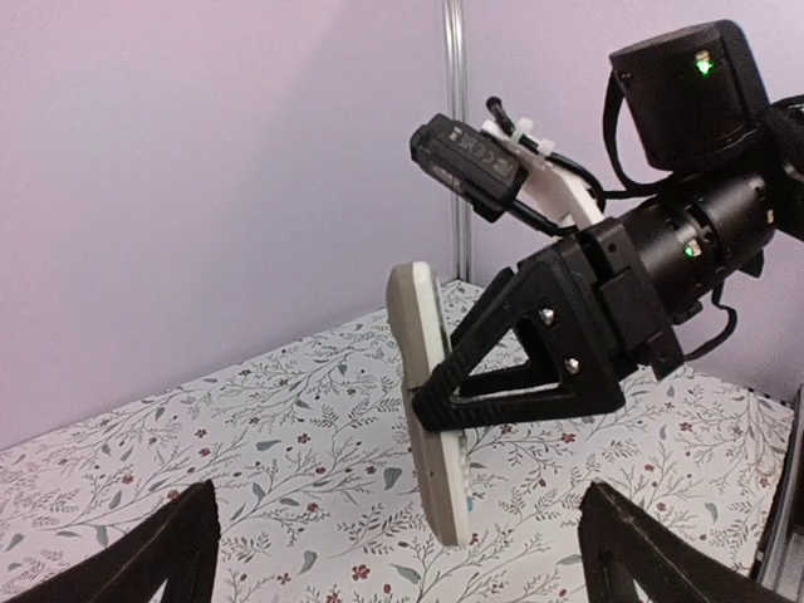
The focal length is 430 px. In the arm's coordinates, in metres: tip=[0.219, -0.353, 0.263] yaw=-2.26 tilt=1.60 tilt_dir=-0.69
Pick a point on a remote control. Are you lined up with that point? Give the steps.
Remote control: at (425, 377)
Spot straight below the gripper: below the picture
Offset right in the picture: about 0.010 m
Offset up in the picture: about 0.086 m
Picture right, in the arm's axes = (cos(yaw), sin(yaw)) = (cos(-2.26), sin(-2.26)) = (-0.636, -0.772)
Picture up, in the arm's axes = (-sin(yaw), cos(yaw)) = (0.772, -0.636)
Move = offset right * picture right + offset up * picture up = 0.010 * (-0.636, -0.772) + 0.086 * (0.772, -0.636) = (0.060, -0.062) m
Goal = tip + move = (0.219, -0.353) + (0.060, -0.062) = (0.279, -0.415) m
Length of the move = sqrt(0.060^2 + (-0.062)^2) = 0.086 m
Lined up (within 0.02 m)? 0.086 >= 0.02, so no
